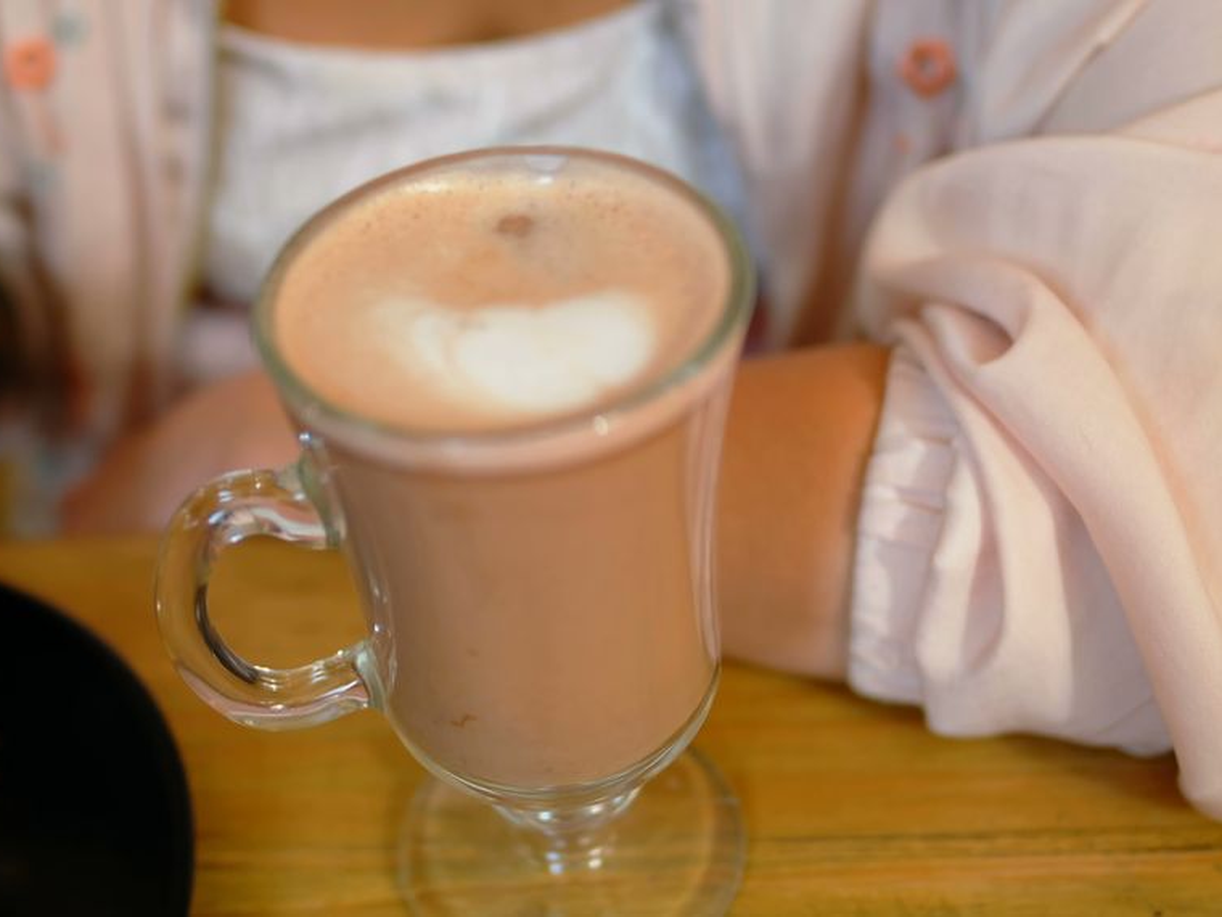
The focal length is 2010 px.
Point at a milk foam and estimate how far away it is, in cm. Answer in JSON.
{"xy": [521, 349], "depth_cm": 31.1}
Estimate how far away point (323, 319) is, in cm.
31.9
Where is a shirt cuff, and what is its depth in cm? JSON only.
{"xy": [899, 531], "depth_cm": 36.5}
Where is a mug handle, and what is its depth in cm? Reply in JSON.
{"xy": [196, 629], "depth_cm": 33.9}
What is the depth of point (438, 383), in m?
0.307
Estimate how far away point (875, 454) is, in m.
0.369
